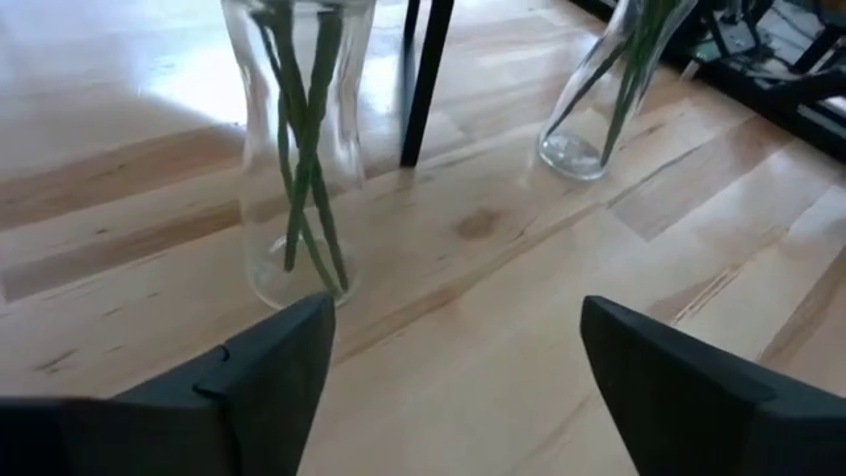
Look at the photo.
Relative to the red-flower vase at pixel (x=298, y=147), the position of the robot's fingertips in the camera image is lower.
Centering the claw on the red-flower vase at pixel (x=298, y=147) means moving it 5.6 centimeters to the left and 3.5 centimeters up.
